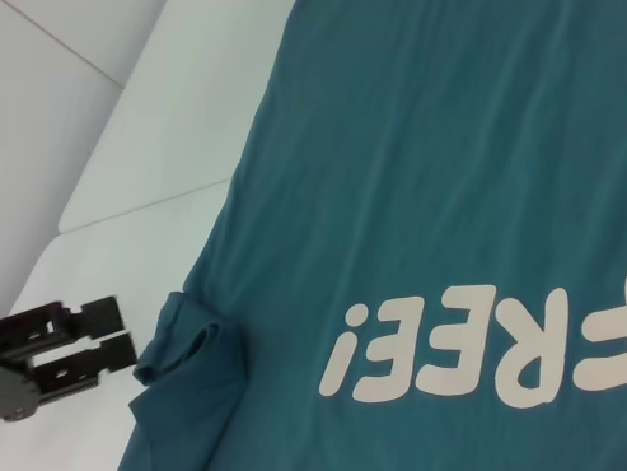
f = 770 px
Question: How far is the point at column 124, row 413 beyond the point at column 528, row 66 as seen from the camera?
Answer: The point at column 124, row 413 is farther by 13.3 centimeters.

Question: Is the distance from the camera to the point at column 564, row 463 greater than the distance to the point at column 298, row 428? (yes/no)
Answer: no

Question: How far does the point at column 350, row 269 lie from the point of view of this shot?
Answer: Roughly 42.9 centimeters.

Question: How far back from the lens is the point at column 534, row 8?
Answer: The point at column 534, row 8 sits about 42.5 centimeters away.

